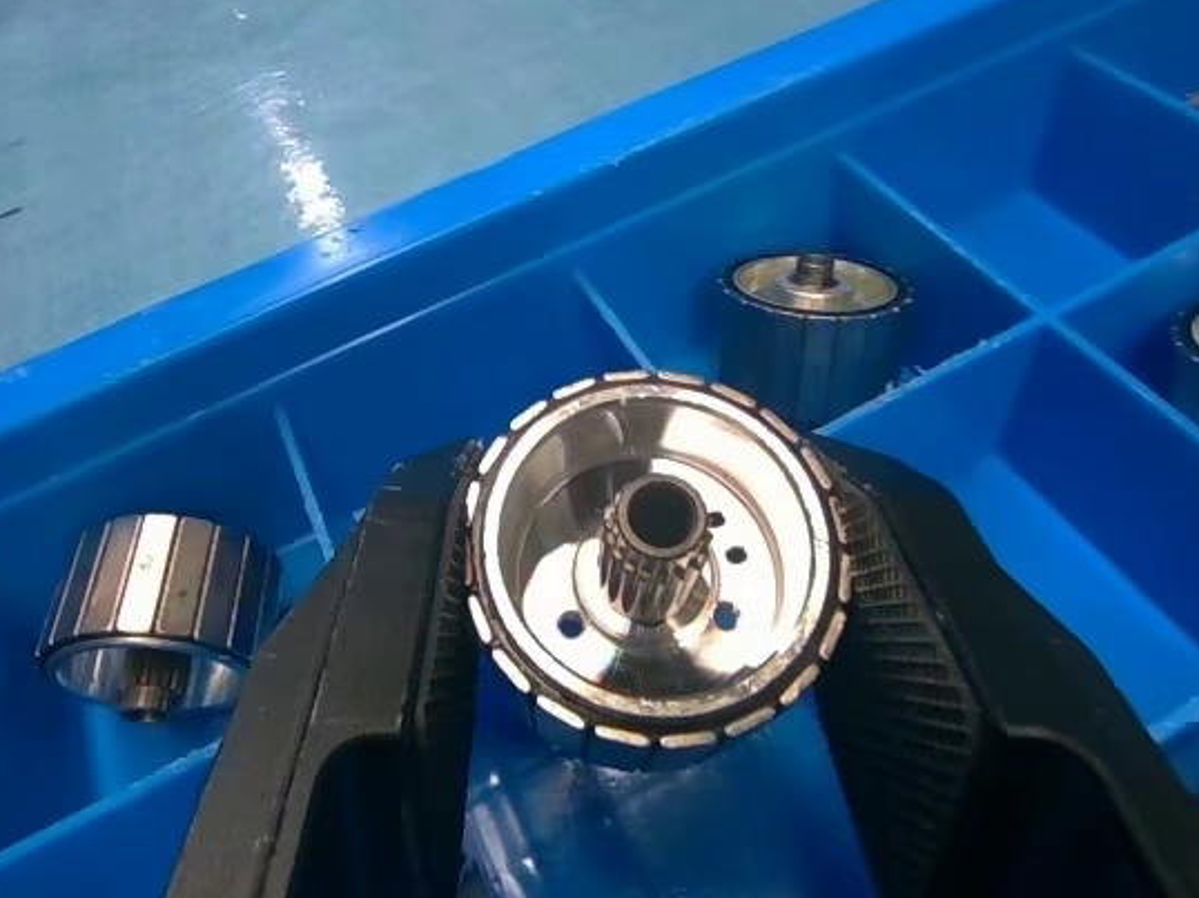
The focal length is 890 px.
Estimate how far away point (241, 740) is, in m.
0.060
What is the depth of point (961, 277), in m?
0.147
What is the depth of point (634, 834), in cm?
12.5
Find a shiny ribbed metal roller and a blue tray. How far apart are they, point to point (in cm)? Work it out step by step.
Shiny ribbed metal roller: pixel (166, 604), depth ≈ 12.1 cm
Blue tray: pixel (928, 92), depth ≈ 15.7 cm
Gap across the image ≈ 14.6 cm
Depth gap = 15.7 - 12.1 = 3.6 cm
Distance = sqrt(gap across the image^2 + depth gap^2) = sqrt(14.6^2 + 3.6^2) = 15.0 cm
